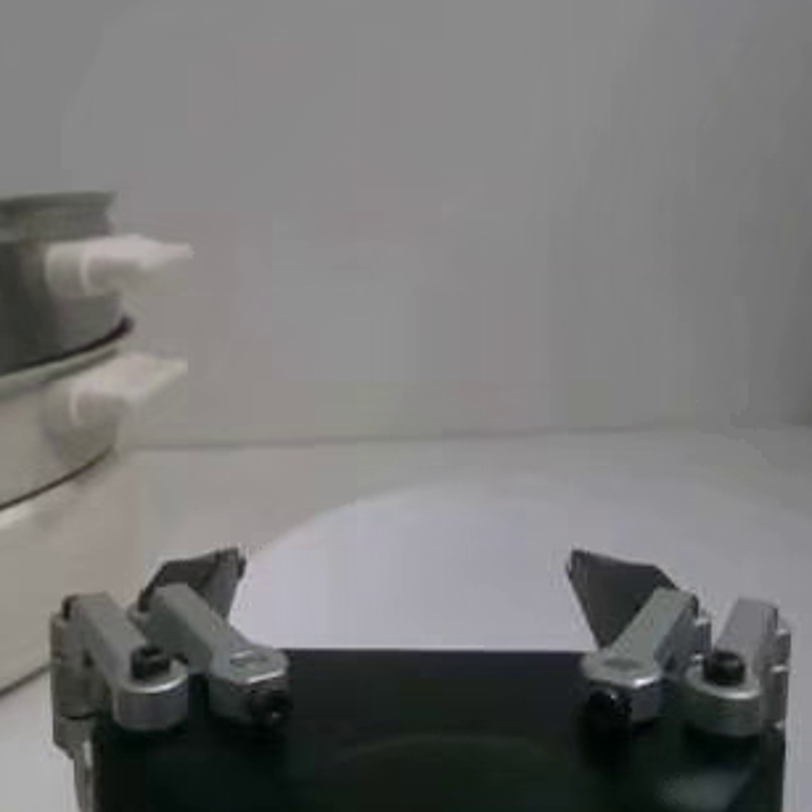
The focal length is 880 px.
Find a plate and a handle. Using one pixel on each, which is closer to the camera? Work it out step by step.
Plate: pixel (424, 567), depth ≈ 47.5 cm
Handle: pixel (96, 265), depth ≈ 38.6 cm
Comparison: 38.6 < 47.5
Answer: handle
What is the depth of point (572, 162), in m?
0.70
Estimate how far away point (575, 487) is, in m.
0.56
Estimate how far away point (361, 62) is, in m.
0.68
